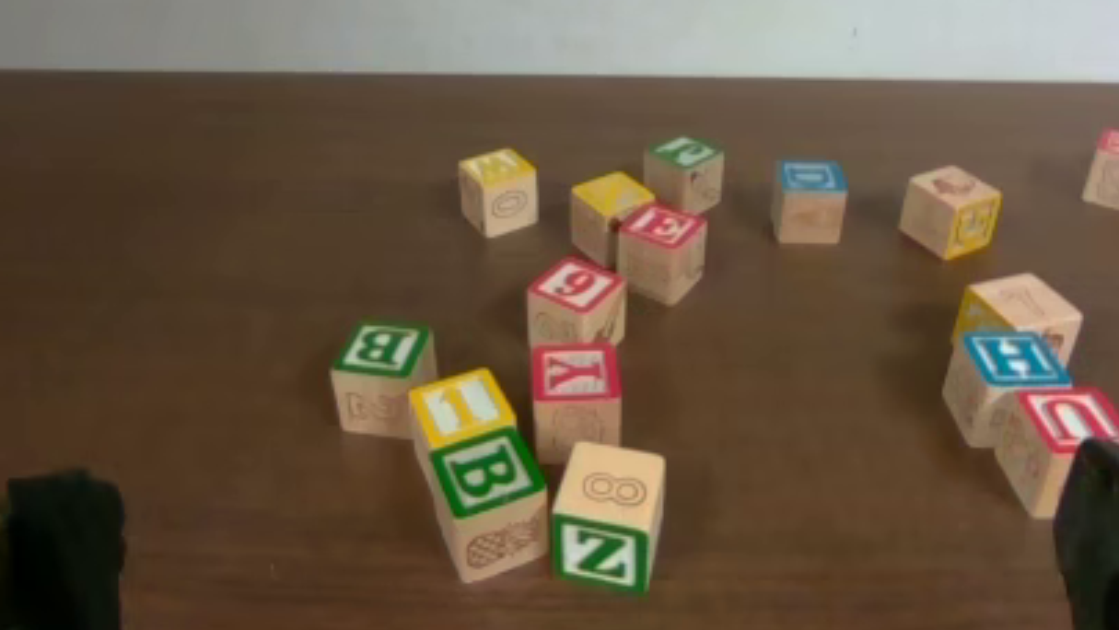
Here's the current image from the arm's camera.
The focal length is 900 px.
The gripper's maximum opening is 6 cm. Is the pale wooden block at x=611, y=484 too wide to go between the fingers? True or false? False
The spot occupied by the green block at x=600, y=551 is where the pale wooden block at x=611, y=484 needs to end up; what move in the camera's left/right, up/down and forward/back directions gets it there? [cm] Left by 0.4 cm; down by 1.8 cm; back by 0.5 cm
